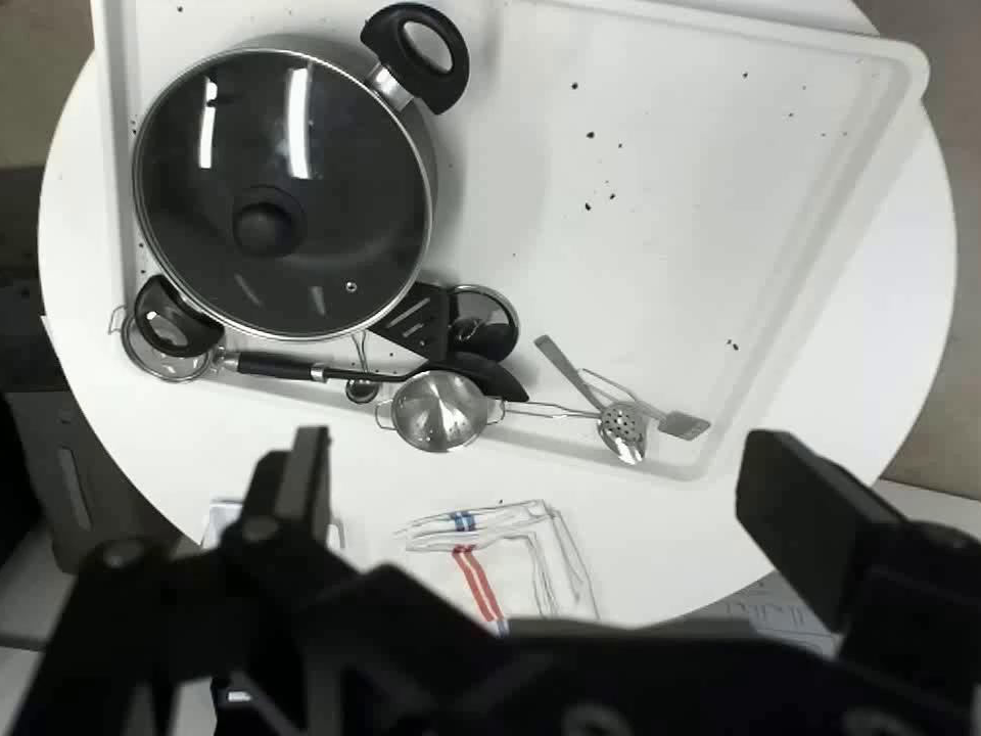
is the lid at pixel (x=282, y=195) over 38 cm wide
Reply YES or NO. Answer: NO
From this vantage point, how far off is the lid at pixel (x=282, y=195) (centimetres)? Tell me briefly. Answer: The camera is separated from the lid at pixel (x=282, y=195) by 56.1 cm.
